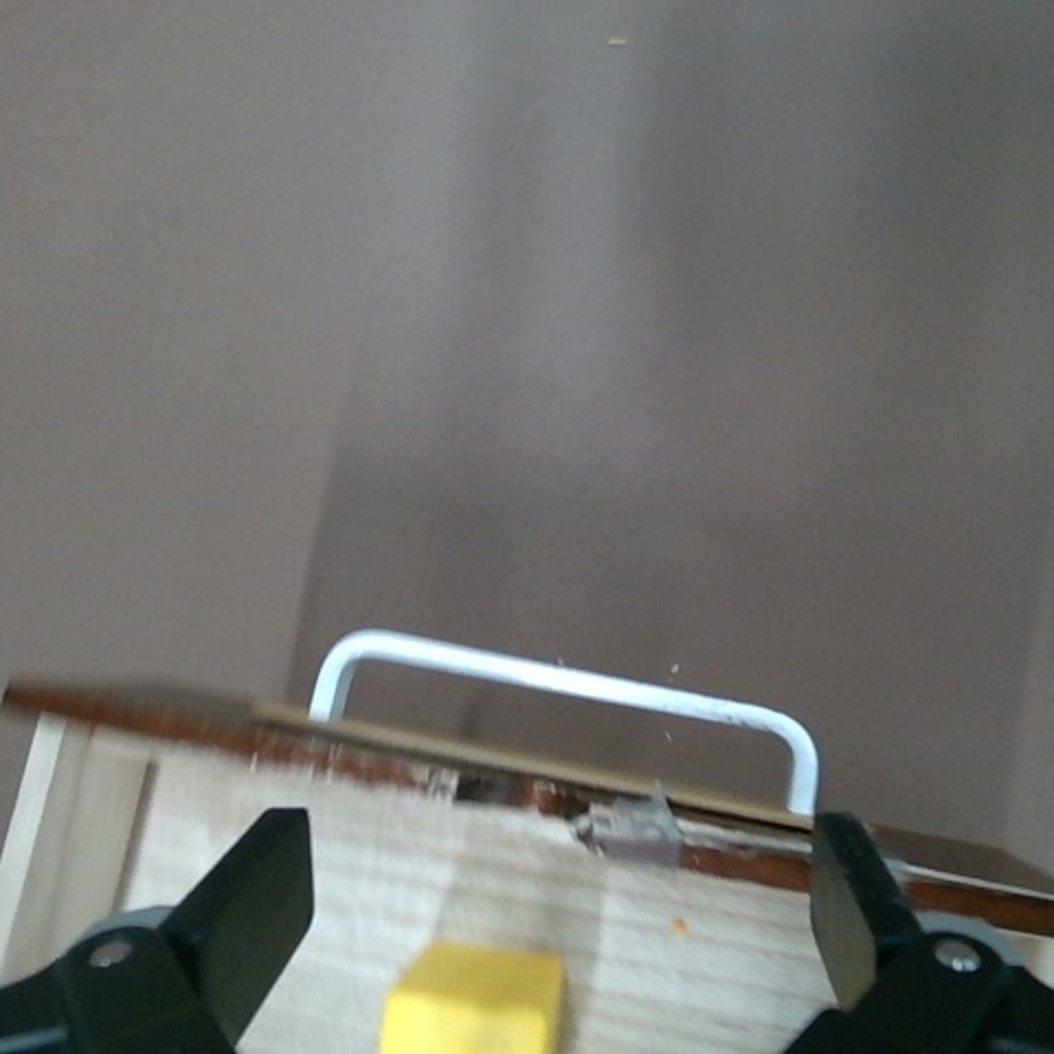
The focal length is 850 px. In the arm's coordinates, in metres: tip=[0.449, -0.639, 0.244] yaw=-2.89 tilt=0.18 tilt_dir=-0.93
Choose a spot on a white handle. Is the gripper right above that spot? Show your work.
White handle: pixel (328, 708)
Where the gripper would land: (633, 705)
Error right in the image ≈ -0.102 m
Error up in the image ≈ 0.015 m
Image right, in the arm's axes = (cos(yaw), sin(yaw)) = (cos(-2.89), sin(-2.89)) = (-0.969, -0.249)
Image up, in the arm's axes = (-sin(yaw), cos(yaw)) = (0.249, -0.969)
Move = error right · image right + error up · image up = -0.102 · (-0.969, -0.249) + 0.015 · (0.249, -0.969) = (0.103, 0.011) m
Goal = tip + move = (0.449, -0.639) + (0.103, 0.011) = (0.552, -0.628) m
Length of the move = √(0.103² + 0.011²) = 0.104 m
Lined up (within 0.02 m)? 0.104 ≥ 0.02, so no
